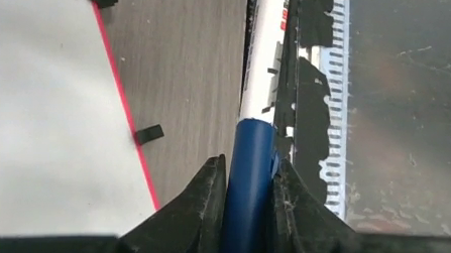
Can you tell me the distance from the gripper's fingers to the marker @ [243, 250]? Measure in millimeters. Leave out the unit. 44
